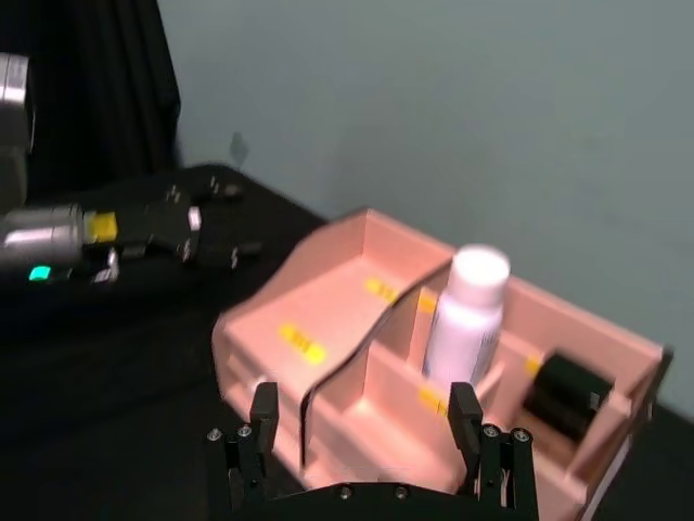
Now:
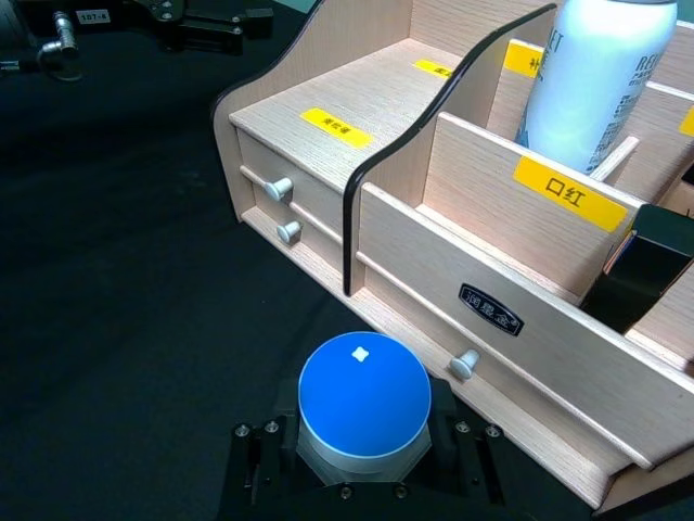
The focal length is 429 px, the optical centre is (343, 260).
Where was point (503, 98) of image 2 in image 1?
[420, 325]
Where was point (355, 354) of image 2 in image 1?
out of view
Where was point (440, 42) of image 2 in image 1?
[383, 265]
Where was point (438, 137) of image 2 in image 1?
[370, 360]
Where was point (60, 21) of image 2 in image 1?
[111, 255]
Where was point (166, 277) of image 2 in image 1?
[161, 449]
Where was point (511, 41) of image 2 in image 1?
[422, 289]
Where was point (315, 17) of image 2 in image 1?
[289, 260]
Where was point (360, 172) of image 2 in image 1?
[312, 392]
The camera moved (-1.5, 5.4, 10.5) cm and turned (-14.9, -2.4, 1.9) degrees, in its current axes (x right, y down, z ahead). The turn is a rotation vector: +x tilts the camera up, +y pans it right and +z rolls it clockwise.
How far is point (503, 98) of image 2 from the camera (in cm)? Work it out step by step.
Same point in image 1: (420, 325)
Lens distortion: small
Corrected for the turn = (420, 325) rotated by (14.9, 2.4, -1.9) degrees = (439, 210)
Disparity in y = 210 - 98 = 112 px
Pixels from centre = 210 - 260 = -50 px
Depth = (focal length × move down - pixels from centre × move ahead) / disparity = (429 × 5.4 - (-50) × 10.5) / 112 = (2316.6 - (-525)) / 112 = 2841.6 / 112 = 25.4 cm
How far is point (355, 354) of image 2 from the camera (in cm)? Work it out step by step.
Same point in image 1: out of view, so can't triangulate
Depth by eye ≈ 15.4 cm
